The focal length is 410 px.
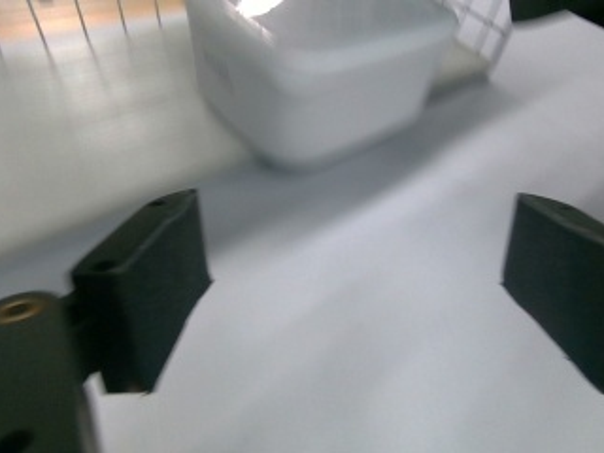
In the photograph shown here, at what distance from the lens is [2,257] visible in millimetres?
174

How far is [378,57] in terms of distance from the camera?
18.1 centimetres

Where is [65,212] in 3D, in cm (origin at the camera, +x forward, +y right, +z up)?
(18.8, -10.5, 0.6)

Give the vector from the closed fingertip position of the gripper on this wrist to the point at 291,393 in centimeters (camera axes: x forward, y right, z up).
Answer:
(4.9, -2.1, -6.3)

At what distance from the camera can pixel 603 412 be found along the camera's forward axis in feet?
0.537

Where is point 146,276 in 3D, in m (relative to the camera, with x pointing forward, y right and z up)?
(0.078, -0.029, -0.009)

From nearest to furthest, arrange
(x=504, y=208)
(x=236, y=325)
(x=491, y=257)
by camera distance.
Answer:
(x=236, y=325), (x=491, y=257), (x=504, y=208)

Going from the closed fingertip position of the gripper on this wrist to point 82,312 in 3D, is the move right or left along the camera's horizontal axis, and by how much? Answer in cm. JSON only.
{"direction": "left", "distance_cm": 5.5}

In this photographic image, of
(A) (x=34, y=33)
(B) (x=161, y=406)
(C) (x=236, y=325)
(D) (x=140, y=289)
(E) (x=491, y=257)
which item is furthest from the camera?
(A) (x=34, y=33)

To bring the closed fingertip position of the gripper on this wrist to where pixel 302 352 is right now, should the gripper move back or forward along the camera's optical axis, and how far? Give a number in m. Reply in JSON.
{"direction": "forward", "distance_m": 0.060}

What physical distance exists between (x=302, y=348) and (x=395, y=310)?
4.7 cm

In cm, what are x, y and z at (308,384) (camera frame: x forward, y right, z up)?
(16.2, 0.3, -6.3)

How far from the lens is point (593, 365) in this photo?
0.076 meters

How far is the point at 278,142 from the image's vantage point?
21.2 cm

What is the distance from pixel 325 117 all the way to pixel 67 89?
0.159 meters

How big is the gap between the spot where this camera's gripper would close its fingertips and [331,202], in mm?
118

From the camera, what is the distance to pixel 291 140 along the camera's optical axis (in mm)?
207

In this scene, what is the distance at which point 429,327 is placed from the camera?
0.600 ft

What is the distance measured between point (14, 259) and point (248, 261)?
0.315 feet

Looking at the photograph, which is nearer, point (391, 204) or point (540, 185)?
point (391, 204)

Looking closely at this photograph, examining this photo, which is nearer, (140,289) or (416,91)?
(140,289)

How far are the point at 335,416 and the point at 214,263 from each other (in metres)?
0.087

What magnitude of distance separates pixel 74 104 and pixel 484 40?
0.353m

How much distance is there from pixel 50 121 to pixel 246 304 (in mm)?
149

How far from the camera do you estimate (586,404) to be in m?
0.165

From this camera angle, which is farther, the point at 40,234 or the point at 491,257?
the point at 491,257

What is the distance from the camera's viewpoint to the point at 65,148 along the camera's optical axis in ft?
0.705
